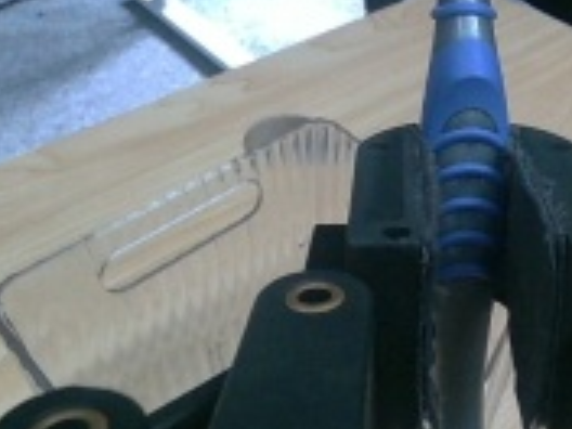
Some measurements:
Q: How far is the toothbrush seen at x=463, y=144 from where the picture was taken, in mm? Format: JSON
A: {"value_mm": 99}
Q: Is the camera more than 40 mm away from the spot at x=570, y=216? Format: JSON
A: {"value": true}
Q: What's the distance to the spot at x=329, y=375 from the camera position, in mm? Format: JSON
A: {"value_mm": 63}
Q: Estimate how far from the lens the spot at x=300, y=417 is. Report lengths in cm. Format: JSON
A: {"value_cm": 5.9}
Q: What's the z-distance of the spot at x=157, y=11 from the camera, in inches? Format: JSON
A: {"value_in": 68.5}
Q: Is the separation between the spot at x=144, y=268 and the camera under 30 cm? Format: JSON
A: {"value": true}
